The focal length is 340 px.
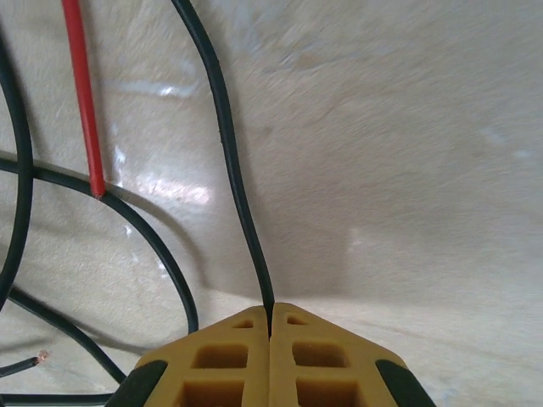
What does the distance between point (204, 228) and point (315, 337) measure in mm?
42

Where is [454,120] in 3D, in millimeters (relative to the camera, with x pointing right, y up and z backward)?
(42, 18, -76)

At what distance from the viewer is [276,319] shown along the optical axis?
8.2 centimetres

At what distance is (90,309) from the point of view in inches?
4.44

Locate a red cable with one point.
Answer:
(81, 102)

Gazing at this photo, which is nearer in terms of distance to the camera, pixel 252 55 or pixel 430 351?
pixel 252 55

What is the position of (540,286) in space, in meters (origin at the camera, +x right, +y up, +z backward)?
(0.076, -0.024, -0.093)

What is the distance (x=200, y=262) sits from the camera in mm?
100

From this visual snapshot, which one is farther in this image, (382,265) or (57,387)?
(57,387)

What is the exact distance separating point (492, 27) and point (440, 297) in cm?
7.0

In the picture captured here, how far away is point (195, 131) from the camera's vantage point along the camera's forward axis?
82 mm

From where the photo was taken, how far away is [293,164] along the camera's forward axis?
0.08 meters

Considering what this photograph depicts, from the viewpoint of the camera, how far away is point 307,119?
7.9 centimetres

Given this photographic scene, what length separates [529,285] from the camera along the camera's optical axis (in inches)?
3.67

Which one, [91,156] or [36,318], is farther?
[36,318]

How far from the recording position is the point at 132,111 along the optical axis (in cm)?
8.1

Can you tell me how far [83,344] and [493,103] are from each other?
14.3cm

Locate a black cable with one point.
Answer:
(229,170)

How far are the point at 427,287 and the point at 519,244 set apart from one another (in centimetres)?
2.6
